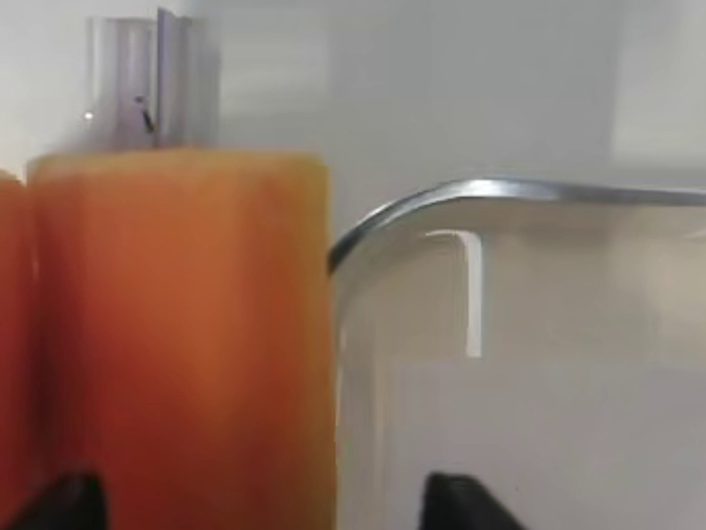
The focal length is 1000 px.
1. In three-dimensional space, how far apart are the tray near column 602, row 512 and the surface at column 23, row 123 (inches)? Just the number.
5.1
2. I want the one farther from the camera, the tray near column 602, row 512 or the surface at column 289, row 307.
tray near column 602, row 512
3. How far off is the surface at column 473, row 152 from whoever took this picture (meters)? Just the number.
0.184
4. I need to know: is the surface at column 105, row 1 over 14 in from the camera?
no
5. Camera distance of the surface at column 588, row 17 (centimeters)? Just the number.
18.2
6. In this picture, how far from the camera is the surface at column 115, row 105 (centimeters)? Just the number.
17.5
